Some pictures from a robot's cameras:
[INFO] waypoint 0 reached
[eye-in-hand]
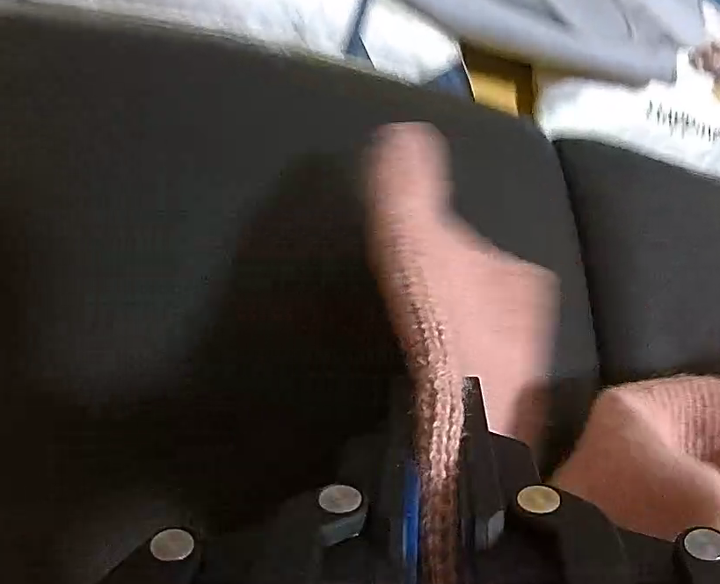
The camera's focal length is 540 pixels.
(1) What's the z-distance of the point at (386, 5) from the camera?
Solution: ~0.447 metres
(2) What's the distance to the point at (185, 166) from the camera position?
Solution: ~0.230 metres
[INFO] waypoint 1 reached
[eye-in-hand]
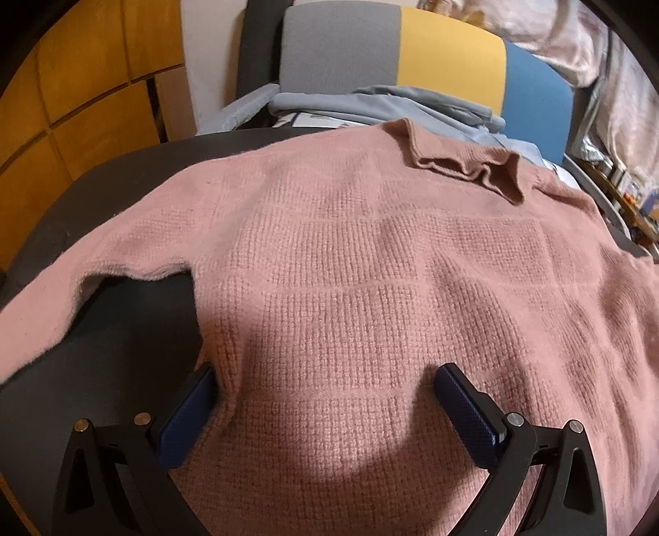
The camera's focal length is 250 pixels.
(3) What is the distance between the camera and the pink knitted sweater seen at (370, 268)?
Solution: ~0.144 metres
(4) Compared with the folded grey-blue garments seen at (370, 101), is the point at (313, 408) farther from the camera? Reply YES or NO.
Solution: NO
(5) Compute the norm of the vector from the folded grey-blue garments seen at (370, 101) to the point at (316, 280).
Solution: ~0.637 metres
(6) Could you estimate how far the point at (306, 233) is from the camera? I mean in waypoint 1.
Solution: ~0.163 metres
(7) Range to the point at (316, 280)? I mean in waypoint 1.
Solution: ~0.142 metres
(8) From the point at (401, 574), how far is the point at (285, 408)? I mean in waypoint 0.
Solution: ~0.137 metres
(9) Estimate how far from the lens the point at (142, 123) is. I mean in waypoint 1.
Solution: ~0.593 metres
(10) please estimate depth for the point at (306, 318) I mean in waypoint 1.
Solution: ~0.127 metres
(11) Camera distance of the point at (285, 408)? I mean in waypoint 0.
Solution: ~0.204 metres
